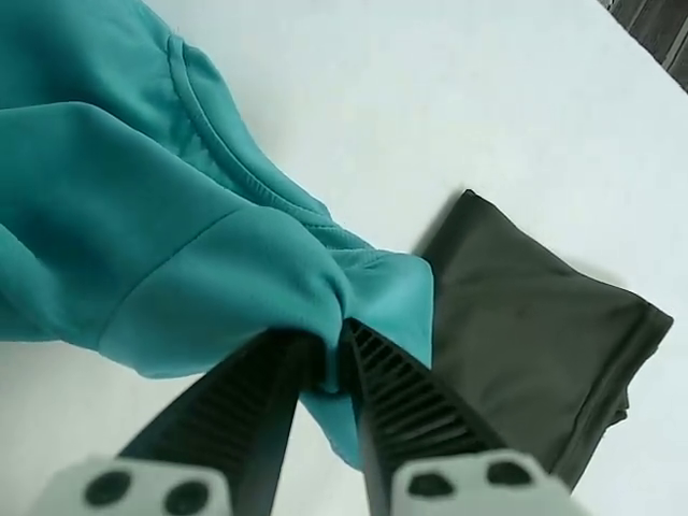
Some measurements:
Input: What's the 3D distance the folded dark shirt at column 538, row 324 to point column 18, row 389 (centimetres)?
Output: approx. 29.8 centimetres
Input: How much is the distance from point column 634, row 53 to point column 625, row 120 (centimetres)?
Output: approx. 5.2 centimetres
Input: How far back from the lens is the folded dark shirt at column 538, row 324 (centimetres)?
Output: approx. 31.1 centimetres
